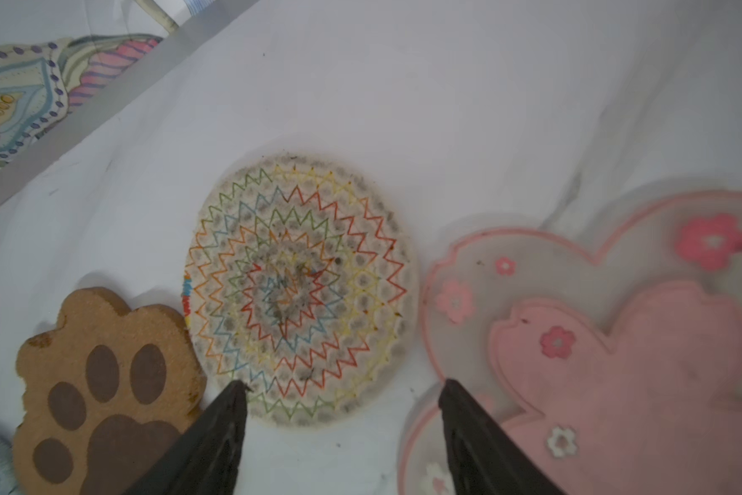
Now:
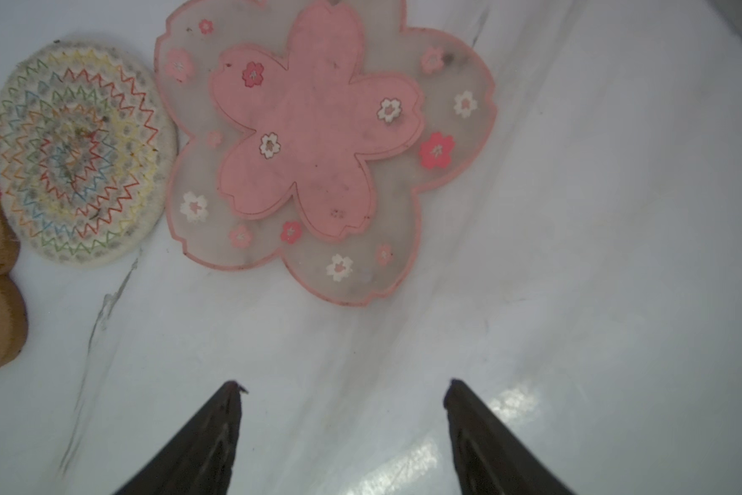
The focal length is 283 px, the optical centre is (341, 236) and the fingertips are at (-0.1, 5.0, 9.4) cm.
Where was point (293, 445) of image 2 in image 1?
out of view
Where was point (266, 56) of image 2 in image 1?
[583, 326]
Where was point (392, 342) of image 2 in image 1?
out of view
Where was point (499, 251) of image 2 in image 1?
out of view
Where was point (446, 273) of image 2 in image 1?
out of view
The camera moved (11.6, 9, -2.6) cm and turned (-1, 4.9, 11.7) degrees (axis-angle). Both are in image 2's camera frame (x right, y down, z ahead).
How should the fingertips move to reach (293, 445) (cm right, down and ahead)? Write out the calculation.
Match in image 1: out of view, so can't triangulate
Depth: about 13.4 cm
Right of the camera: about -2.3 cm
Down from the camera: about 9.3 cm
From the fingertips = (right, down, depth) - fingertips = (-2.3, 9.3, 13.4) - (-0.1, 5.0, 9.4) = (-2.2, 4.3, 4.0) cm
Is that point where the fingertips would close? no
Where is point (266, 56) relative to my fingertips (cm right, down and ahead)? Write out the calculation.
Match in image 1: (583, 326)
Lens distortion: small
Corrected for the turn = (583, 326) rotated by (1, -4.9, -11.7) degrees = (555, 270)
Parallax in x = 555 - 266 = 289 px
Pixels from centre = 555 - 341 = 214 px
Depth = (focal length * move right - pixels from centre * move ahead) / parallax = (283 * 11.6 - 214 * (-2.6)) / 289 = (3282.8 - (-556.4)) / 289 = 3839.2 / 289 = 13.3 cm
Right of the camera: about -3.5 cm
Down from the camera: about -7.9 cm
From the fingertips = (right, down, depth) - fingertips = (-3.5, -7.9, 13.3) - (-0.1, 5.0, 9.4) = (-3.4, -12.9, 3.9) cm
Is that point where the fingertips would close? no
